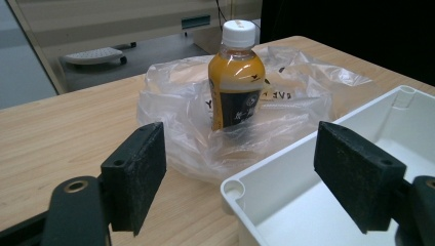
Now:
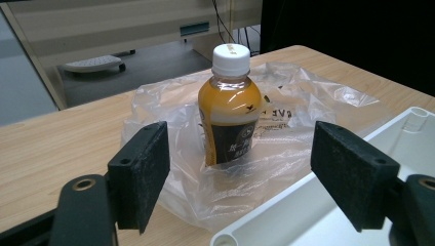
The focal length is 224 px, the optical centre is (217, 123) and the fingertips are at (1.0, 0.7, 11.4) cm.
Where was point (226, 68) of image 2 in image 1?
[235, 40]
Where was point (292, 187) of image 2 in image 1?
[292, 145]
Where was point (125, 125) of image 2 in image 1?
[142, 95]
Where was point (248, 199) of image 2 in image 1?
[253, 153]
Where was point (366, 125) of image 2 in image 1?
[360, 103]
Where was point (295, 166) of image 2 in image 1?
[295, 127]
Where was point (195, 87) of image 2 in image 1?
[201, 69]
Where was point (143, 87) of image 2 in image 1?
[154, 66]
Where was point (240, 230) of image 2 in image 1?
[247, 177]
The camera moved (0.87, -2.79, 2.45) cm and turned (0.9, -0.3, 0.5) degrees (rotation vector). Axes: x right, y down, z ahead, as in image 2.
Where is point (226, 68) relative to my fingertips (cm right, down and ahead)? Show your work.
Match in image 1: (235, 40)
Lens distortion: small
With the camera's turn undone = (235, 40) rotated by (-0.9, 0.3, -0.5) degrees = (235, 44)
Parallax in y = 44 − 68 = -24 px
Pixels from centre = 44 − 123 = -79 px
Depth = (focal length × move down − pixels from centre × move ahead) ÷ parallax = (224 × (-2.79) − (-79) × 2.45) ÷ (-24) = (-624.96 − (-193.55)) ÷ (-24) = -431.41 ÷ (-24) = 18.0 cm
Right of the camera = (x − centre x) × depth ÷ focal length = (226 − 217) × 18.0 ÷ 224 = 0.7 cm
Down from the camera = (y − centre y) × depth ÷ focal length = (68 − 123) × 18.0 ÷ 224 = -4.4 cm
From the fingertips = (right, down, depth) − fingertips = (0.7, -4.4, 18.0) − (1.0, 0.7, 11.4) = (-0.3, -5.1, 6.6) cm
If I closed now, would that point be between the fingertips? no
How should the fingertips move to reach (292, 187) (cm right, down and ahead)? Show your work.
Match in image 1: (292, 145)
Lens distortion: small
With the camera's turn undone = (292, 145) rotated by (-0.9, 0.3, -0.5) degrees = (294, 148)
Parallax in y = 148 − 187 = -39 px
Pixels from centre = 148 − 123 = 25 px
Depth = (focal length × move down − pixels from centre × move ahead) ÷ parallax = (224 × (-2.79) − 25 × 2.45) ÷ (-39) = (-624.96 − 61.25) ÷ (-39) = -686.21 ÷ (-39) = 17.6 cm
Right of the camera = (x − centre x) × depth ÷ focal length = (292 − 217) × 17.6 ÷ 224 = 5.9 cm
Down from the camera = (y − centre y) × depth ÷ focal length = (187 − 123) × 17.6 ÷ 224 = 5.0 cm
From the fingertips = (right, down, depth) − fingertips = (5.9, 5.0, 17.6) − (1.0, 0.7, 11.4) = (4.9, 4.3, 6.2) cm
If I closed now, would that point be between the fingertips? no
